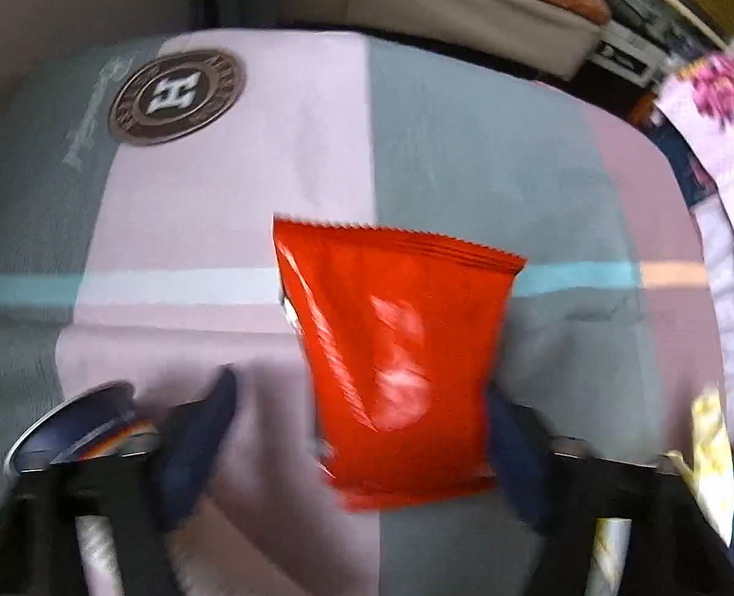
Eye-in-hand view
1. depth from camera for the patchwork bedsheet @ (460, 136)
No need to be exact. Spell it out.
Eighteen centimetres.
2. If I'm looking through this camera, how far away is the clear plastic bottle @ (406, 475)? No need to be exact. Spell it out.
Not visible.
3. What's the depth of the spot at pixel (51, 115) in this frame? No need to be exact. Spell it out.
Fifteen centimetres.
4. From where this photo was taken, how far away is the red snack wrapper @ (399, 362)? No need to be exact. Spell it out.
Ten centimetres.
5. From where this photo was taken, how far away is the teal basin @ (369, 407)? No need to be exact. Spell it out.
Teal basin not visible.
